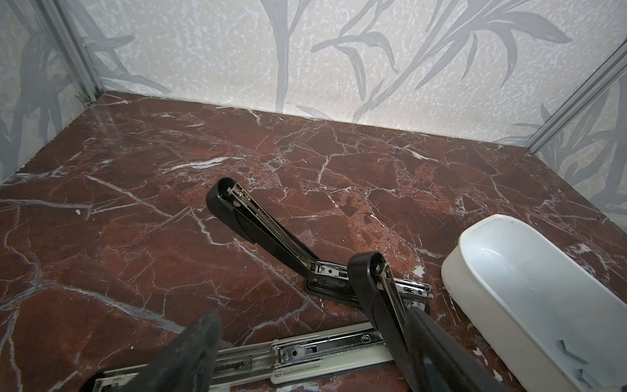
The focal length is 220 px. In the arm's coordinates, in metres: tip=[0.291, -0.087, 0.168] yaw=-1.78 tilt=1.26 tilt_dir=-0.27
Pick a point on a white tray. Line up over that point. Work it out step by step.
White tray: at (530, 298)
Where the gripper would land: (277, 378)
Gap right in the picture: about 0.359 m
Gap up in the picture: about 0.095 m
Picture right, in the arm's axes = (cos(yaw), sin(yaw)) = (cos(-1.78), sin(-1.78)) = (-0.208, -0.978)
Picture up, in the arm's axes = (-sin(yaw), cos(yaw)) = (0.978, -0.208)
Move = gap right * picture right + gap up * picture up = 0.359 * (-0.208, -0.978) + 0.095 * (0.978, -0.208) = (0.018, -0.371) m
New position = tip + move = (0.291, -0.087) + (0.018, -0.371) = (0.309, -0.458) m
Distance to move = sqrt(0.018^2 + (-0.371)^2) = 0.371 m
Lined up already (within 0.02 m)? 0.371 >= 0.02, so no
